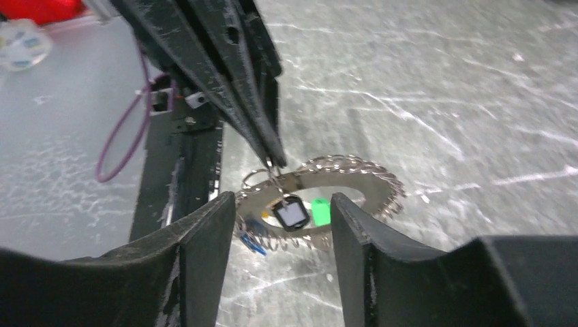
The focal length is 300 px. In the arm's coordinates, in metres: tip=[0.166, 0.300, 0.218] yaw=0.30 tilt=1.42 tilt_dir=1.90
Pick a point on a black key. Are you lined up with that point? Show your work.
Black key: pixel (290, 213)
Where the gripper would land, going straight down: (323, 275)
Gap right in the image ≈ -0.006 m
Gap up in the image ≈ 0.012 m
Image right, in the arm's axes = (cos(yaw), sin(yaw)) = (cos(0.30), sin(0.30)) = (0.955, 0.296)
Image up, in the arm's axes = (-sin(yaw), cos(yaw)) = (-0.296, 0.955)
Move = gap right × image right + gap up × image up = -0.006 × (0.955, 0.296) + 0.012 × (-0.296, 0.955) = (-0.009, 0.010) m
New position = tip + move = (0.166, 0.300) + (-0.009, 0.010) = (0.157, 0.310) m
Length of the move = √((-0.009)² + 0.010²) = 0.013 m
Lined up (within 0.02 m)? 0.013 < 0.02, so yes
